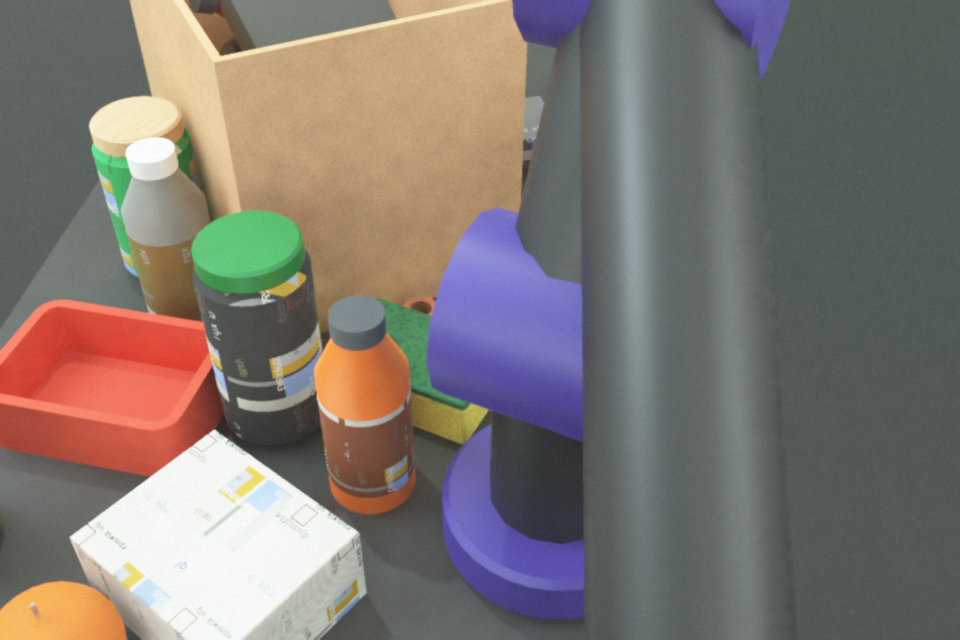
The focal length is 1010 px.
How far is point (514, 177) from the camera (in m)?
0.718
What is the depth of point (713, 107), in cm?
38.9
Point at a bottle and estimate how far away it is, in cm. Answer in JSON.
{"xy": [365, 409], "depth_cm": 54.4}
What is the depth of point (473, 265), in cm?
46.5
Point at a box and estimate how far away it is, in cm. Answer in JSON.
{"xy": [222, 553], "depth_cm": 51.4}
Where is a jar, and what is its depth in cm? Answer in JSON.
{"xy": [260, 324], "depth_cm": 57.0}
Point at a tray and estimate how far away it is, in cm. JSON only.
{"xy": [107, 380], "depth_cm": 68.2}
